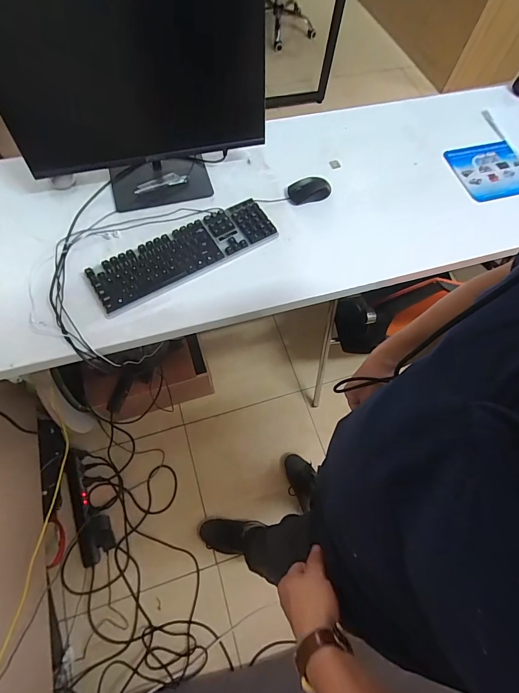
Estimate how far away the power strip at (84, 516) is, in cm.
121.5
